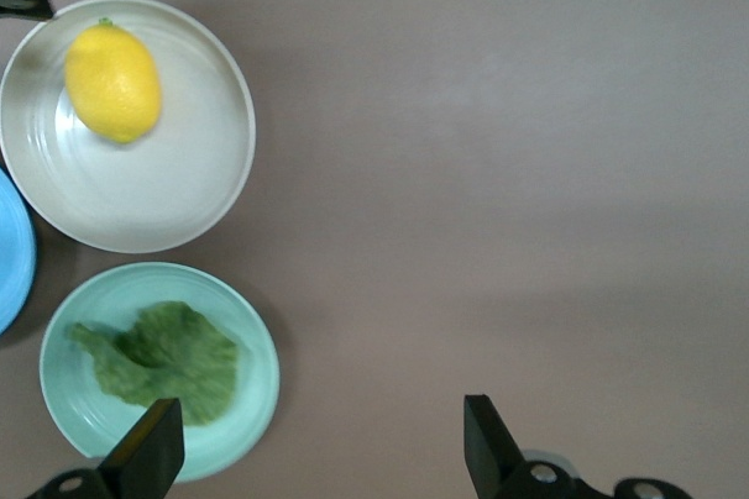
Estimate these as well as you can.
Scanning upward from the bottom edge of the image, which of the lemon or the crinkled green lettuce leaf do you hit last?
the lemon

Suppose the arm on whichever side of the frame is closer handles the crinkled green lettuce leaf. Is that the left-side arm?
yes

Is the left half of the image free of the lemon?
no

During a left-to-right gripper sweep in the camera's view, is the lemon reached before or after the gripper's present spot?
before

